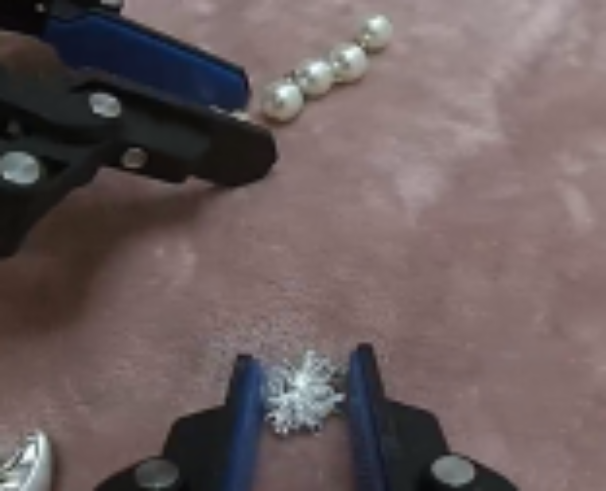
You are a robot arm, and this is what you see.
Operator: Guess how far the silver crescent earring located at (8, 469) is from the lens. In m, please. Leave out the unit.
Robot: 0.098
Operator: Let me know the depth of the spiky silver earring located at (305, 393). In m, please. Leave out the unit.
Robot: 0.109
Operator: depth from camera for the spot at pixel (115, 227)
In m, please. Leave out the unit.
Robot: 0.131
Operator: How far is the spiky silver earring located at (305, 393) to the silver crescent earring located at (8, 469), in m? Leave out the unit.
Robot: 0.066
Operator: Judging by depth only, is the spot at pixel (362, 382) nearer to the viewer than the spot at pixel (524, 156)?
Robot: Yes
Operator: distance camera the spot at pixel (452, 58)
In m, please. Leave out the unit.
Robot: 0.166
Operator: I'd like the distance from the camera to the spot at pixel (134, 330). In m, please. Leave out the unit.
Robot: 0.119
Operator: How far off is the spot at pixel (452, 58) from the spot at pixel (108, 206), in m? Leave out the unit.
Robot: 0.115
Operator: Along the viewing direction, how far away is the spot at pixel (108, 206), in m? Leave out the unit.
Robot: 0.135
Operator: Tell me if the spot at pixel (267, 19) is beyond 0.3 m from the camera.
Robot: No
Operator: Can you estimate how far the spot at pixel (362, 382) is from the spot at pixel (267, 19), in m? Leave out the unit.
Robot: 0.124
